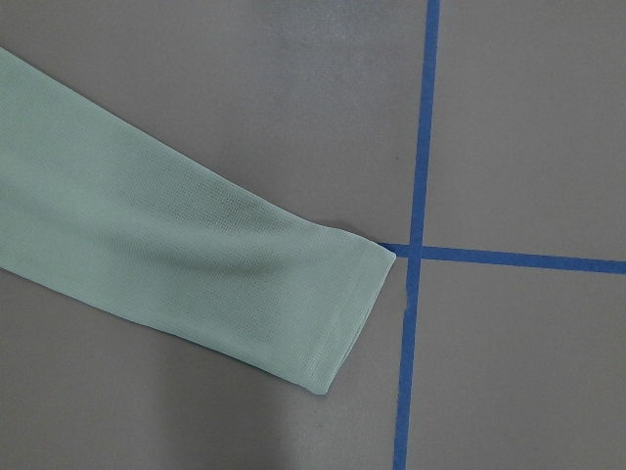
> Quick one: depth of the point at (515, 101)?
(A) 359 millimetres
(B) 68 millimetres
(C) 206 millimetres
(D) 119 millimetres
(A) 359 millimetres
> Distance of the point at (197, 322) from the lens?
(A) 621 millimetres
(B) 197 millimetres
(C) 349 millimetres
(C) 349 millimetres
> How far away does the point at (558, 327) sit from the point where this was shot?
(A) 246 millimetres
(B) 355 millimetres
(B) 355 millimetres
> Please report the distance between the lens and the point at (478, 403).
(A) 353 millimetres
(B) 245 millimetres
(A) 353 millimetres
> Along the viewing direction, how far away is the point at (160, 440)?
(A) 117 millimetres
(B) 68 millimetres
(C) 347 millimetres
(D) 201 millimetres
(C) 347 millimetres
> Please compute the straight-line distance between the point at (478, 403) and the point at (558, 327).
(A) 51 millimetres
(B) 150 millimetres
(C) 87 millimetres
(C) 87 millimetres
